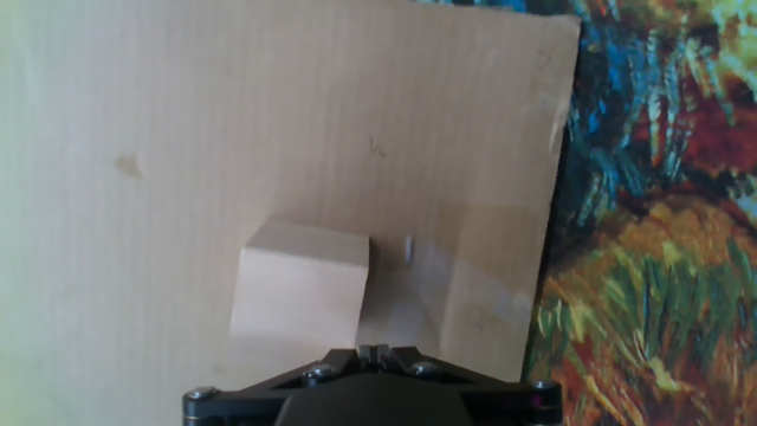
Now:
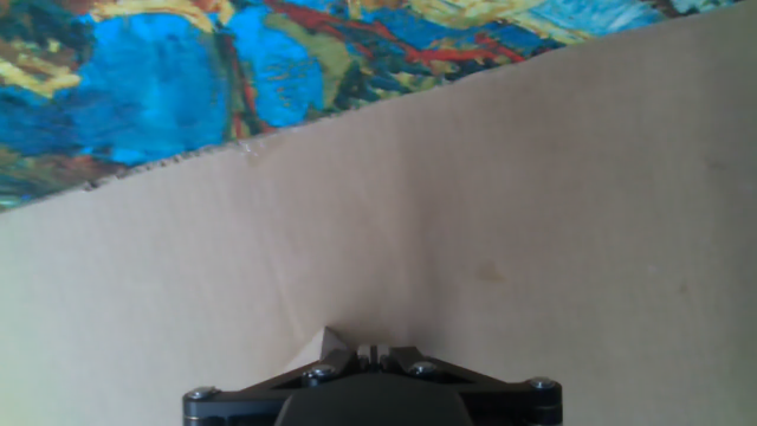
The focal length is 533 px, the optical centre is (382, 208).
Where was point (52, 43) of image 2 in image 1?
out of view
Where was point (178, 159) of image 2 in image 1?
out of view
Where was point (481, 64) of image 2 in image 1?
out of view
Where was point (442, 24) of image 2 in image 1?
out of view
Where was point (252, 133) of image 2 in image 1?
out of view
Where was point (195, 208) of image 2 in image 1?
out of view
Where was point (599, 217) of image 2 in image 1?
[256, 156]
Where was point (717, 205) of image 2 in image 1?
[369, 188]
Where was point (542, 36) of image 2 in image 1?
out of view
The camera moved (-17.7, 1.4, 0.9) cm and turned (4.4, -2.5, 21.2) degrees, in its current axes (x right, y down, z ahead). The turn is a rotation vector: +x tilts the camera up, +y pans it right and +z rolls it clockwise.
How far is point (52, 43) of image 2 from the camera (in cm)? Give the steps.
In image 1: out of view, so can't triangulate
Depth ≈ 27.3 cm
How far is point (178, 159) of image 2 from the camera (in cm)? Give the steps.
In image 1: out of view, so can't triangulate
Depth ≈ 28.1 cm
